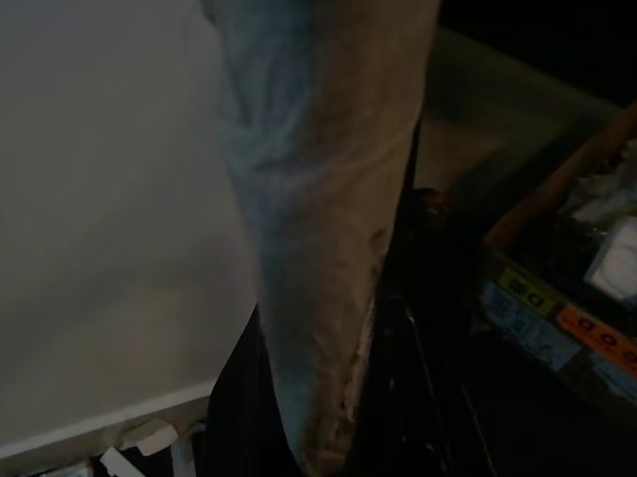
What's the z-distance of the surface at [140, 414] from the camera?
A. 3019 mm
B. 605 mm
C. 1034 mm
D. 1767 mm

B.

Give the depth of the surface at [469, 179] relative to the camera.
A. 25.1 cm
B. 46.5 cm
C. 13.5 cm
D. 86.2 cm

D.

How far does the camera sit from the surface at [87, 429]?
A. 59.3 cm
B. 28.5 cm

A.

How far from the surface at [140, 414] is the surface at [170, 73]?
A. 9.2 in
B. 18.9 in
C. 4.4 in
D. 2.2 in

B.

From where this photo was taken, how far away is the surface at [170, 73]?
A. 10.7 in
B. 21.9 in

A.

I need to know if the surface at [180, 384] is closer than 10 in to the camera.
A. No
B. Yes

A.

